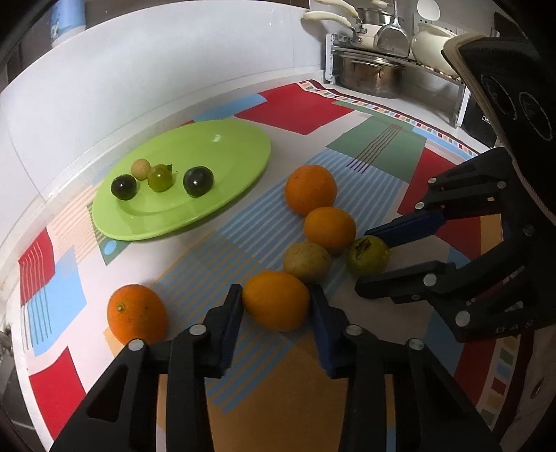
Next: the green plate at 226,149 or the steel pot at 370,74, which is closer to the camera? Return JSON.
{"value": "green plate"}
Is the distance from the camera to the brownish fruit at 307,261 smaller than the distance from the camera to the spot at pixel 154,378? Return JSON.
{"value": false}
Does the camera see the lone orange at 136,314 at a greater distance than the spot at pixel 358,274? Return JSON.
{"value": false}
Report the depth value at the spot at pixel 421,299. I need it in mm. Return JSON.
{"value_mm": 83}
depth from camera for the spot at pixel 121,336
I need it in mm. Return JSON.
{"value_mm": 85}
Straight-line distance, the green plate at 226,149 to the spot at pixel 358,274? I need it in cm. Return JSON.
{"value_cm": 19.5}
